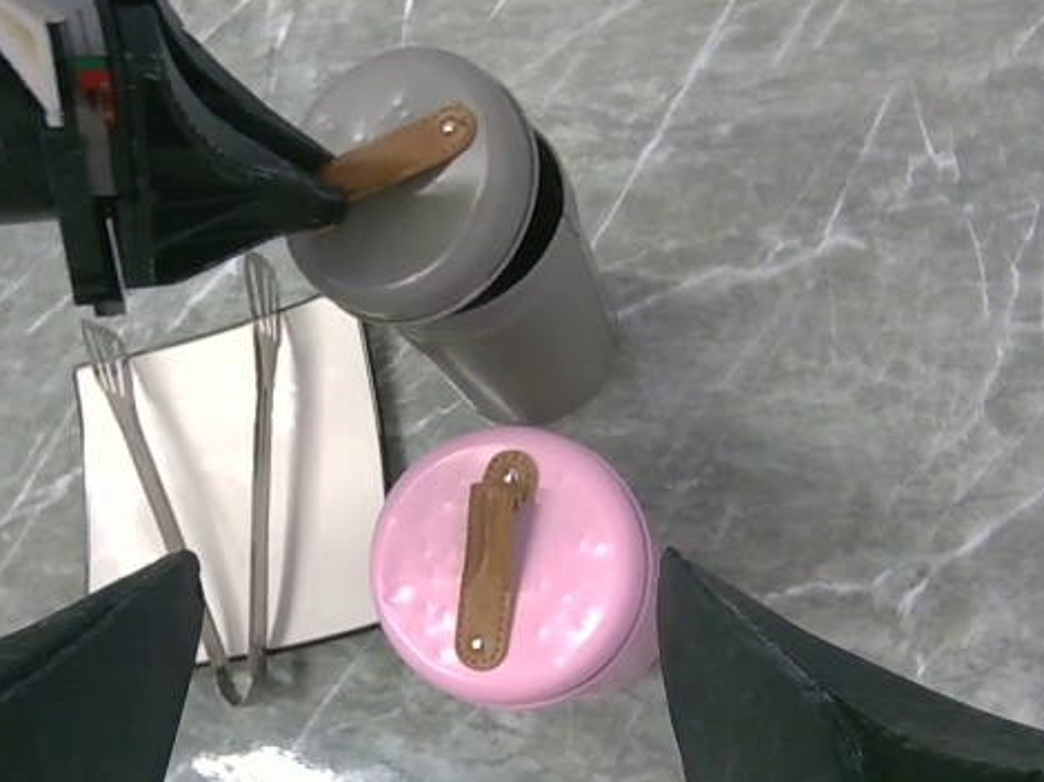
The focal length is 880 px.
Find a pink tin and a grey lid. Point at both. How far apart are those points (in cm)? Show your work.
Pink tin: pixel (587, 569), depth ≈ 31.8 cm
Grey lid: pixel (420, 247), depth ≈ 33.4 cm
Difference in the image plane ≈ 13.6 cm
Depth difference = 33.4 − 31.8 = 1.6 cm
Distance = √(difference in the image plane² + depth difference²) = √(13.6² + 1.6²) = 13.7 cm
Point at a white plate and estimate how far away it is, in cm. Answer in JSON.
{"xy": [198, 383], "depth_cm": 57.8}
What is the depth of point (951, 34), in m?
0.487
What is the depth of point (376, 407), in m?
0.528
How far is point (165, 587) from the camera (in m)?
0.132
